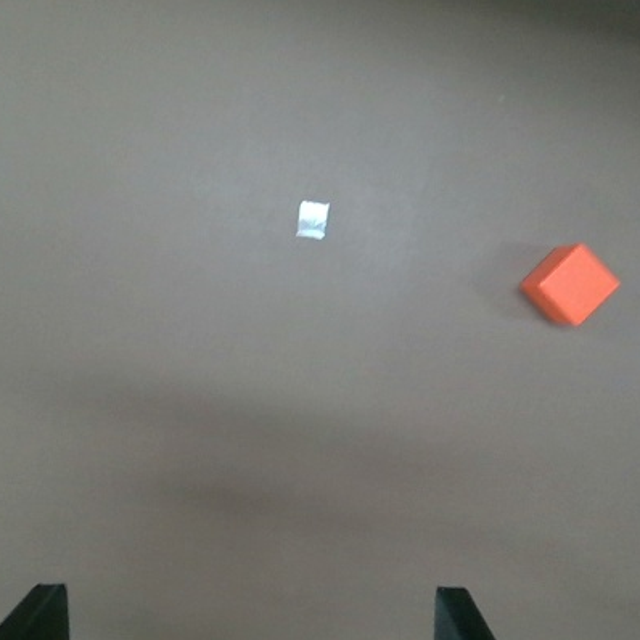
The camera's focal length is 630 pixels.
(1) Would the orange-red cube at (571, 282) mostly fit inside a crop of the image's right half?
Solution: yes
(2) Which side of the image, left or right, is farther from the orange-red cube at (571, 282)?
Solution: left
